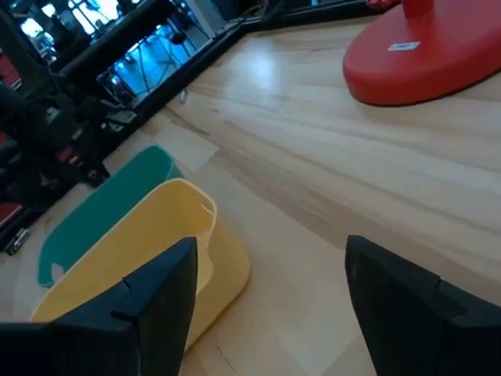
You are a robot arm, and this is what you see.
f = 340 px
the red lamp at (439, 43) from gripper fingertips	9.5 in
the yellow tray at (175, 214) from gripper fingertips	7.2 in
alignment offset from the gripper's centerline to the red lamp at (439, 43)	5.6 in right, 2.8 in up
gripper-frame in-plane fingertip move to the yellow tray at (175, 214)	2.4 in left, 2.5 in down
